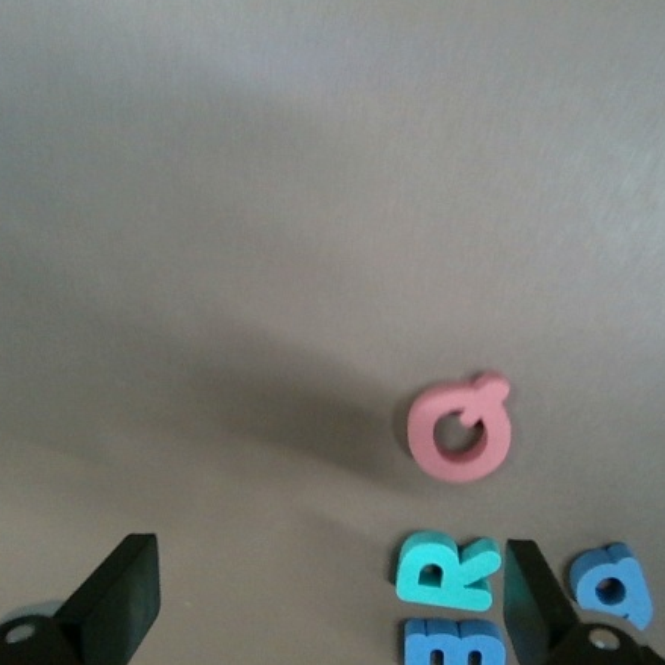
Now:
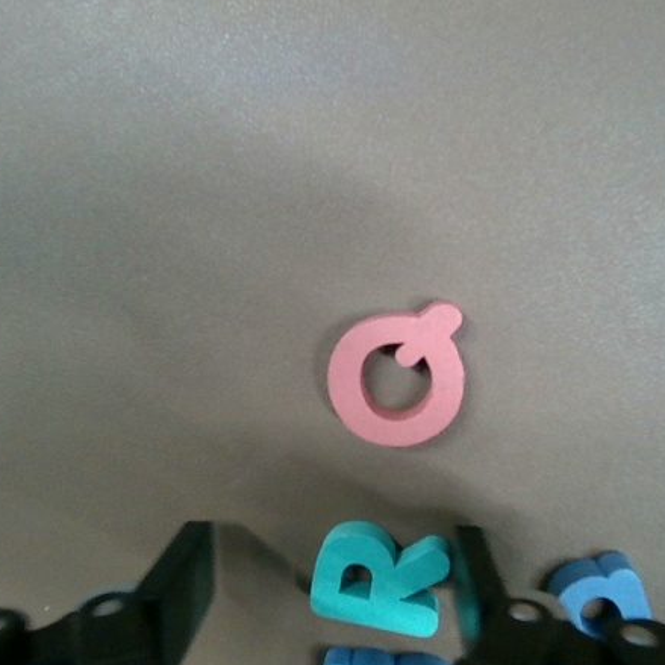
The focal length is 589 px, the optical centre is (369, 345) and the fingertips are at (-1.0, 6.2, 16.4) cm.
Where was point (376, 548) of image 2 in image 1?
[445, 552]
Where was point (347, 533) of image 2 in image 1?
[423, 542]
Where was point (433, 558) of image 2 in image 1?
[488, 556]
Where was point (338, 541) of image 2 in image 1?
[417, 549]
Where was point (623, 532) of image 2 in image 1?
[627, 529]
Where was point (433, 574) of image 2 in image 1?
[489, 568]
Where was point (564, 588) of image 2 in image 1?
[584, 572]
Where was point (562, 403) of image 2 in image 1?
[584, 441]
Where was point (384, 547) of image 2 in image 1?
[451, 551]
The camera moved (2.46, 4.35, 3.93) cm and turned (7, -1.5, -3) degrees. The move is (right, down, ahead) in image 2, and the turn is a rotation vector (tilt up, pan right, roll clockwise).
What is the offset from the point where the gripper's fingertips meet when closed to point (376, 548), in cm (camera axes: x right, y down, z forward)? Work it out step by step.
In image 1: (445, 552)
Lens distortion: small
Corrected for the turn = (445, 552) rotated by (-7, 1.5, 3) degrees = (452, 642)
Disparity in y = 642 - 548 = 94 px
Pixels from centre = 642 - 345 = 297 px
Depth = (focal length × move down - pixels from centre × move ahead) / disparity = (589 × 4.35 - 297 × 3.93) / 94 = (2562.15 - 1167.21) / 94 = 1394.94 / 94 = 14.8 cm
Right of the camera = (x - centre x) × depth / focal length = (376 - 369) × 14.8 / 589 = 0.2 cm
Down from the camera = (y - centre y) × depth / focal length = (548 - 345) × 14.8 / 589 = 5.1 cm
Offset = (right, down, depth) - fingertips = (0.2, 5.1, 14.8) - (-1.0, 6.2, 16.4) = (1.2, -1.1, -1.6) cm
If I closed now, would that point be between the fingertips? maybe
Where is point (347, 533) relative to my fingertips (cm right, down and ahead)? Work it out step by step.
In image 1: (423, 542)
Lens distortion: small
Corrected for the turn = (423, 542) rotated by (-7, 1.5, 3) degrees = (429, 630)
Disparity in y = 630 - 533 = 97 px
Pixels from centre = 630 - 345 = 285 px
Depth = (focal length × move down - pixels from centre × move ahead) / disparity = (589 × 4.35 - 285 × 3.93) / 97 = (2562.15 - 1120.05) / 97 = 1442.1 / 97 = 14.9 cm
Right of the camera = (x - centre x) × depth / focal length = (347 - 369) × 14.9 / 589 = -0.6 cm
Down from the camera = (y - centre y) × depth / focal length = (533 - 345) × 14.9 / 589 = 4.8 cm
Offset = (right, down, depth) - fingertips = (-0.6, 4.8, 14.9) - (-1.0, 6.2, 16.4) = (0.4, -1.4, -1.5) cm
If I closed now, would that point be between the fingertips? maybe
